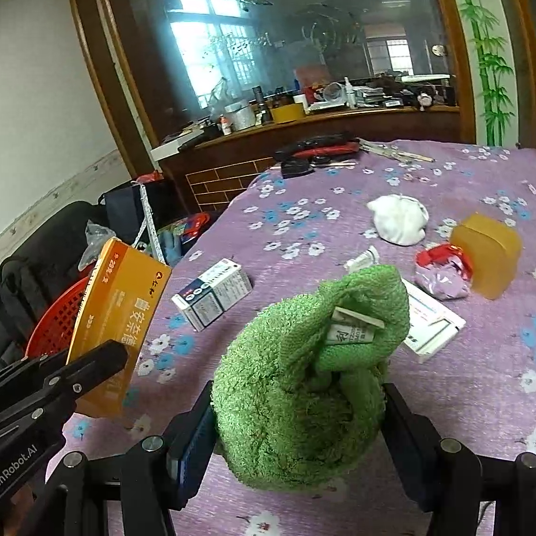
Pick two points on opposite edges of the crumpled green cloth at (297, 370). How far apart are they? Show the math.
Real span ≈ 6.1 cm
Opposite edges: (226, 350), (384, 395)
Span in the image = √((384 − 226)² + (395 − 350)²) = 164 px
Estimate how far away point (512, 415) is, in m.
0.151
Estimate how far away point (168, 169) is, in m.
1.122
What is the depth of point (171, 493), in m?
0.062
